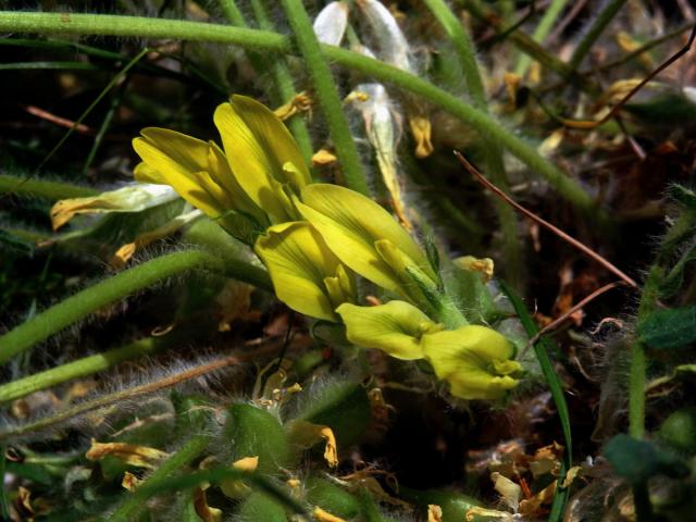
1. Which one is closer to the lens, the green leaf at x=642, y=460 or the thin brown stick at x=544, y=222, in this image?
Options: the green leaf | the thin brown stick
the green leaf
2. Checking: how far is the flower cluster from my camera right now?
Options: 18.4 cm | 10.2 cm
18.4 cm
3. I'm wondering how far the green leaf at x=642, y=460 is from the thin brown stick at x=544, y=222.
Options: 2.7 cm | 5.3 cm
5.3 cm
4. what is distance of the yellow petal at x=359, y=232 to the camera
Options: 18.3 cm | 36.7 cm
18.3 cm
